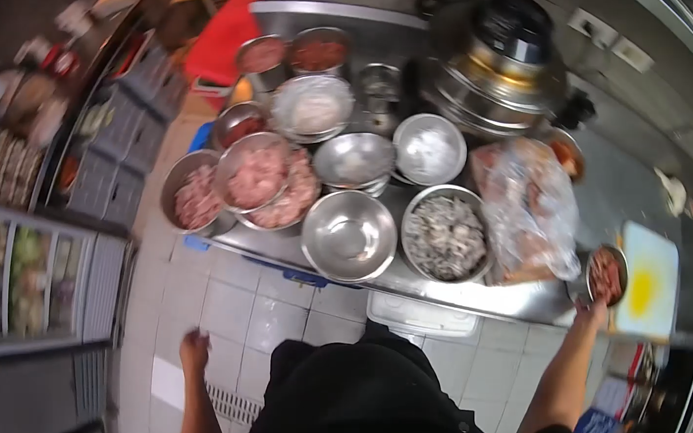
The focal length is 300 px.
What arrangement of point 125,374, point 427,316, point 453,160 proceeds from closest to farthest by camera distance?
1. point 453,160
2. point 427,316
3. point 125,374

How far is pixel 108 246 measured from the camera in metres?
1.40

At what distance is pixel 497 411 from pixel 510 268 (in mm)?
1553

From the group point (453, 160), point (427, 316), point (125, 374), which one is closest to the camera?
point (453, 160)

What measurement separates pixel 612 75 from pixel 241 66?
107.2cm

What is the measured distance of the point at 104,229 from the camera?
140.7 cm

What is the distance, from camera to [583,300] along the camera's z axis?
1.887 ft

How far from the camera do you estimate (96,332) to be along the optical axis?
1.29 m

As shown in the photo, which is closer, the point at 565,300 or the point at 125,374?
the point at 565,300

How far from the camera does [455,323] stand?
1096 millimetres

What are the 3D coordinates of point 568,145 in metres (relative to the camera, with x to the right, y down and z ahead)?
(0.614, -0.211, 0.659)

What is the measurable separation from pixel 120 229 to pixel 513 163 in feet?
6.70

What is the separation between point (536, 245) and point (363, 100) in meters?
0.58

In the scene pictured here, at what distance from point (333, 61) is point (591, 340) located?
93.5 cm

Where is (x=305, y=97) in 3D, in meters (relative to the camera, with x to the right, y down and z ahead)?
(-0.097, -0.280, 0.667)

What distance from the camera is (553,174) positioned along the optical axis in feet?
1.65

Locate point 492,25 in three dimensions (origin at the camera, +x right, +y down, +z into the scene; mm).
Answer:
(238, -324, 385)

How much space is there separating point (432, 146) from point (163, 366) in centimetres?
191.9

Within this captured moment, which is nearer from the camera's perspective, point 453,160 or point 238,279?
point 453,160

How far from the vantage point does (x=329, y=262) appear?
22.39 inches

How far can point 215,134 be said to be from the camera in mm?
744

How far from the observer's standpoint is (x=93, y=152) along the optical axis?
125.7 cm
